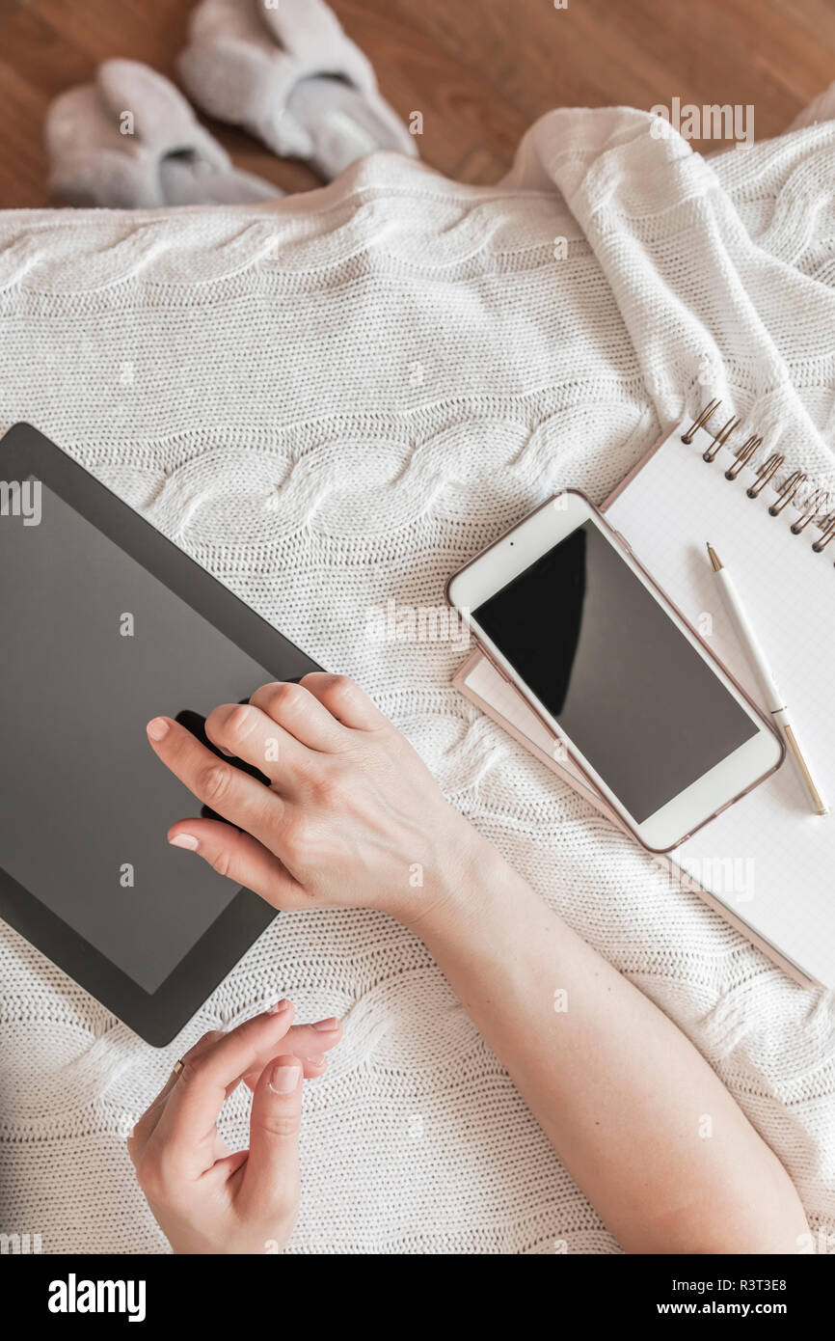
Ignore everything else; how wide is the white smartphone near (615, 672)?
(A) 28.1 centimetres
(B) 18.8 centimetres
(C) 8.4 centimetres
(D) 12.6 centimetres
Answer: (C)
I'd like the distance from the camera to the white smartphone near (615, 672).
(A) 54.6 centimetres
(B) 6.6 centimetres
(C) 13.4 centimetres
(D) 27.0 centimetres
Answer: (A)
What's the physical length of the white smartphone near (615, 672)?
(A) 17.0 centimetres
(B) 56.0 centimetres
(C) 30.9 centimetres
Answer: (A)
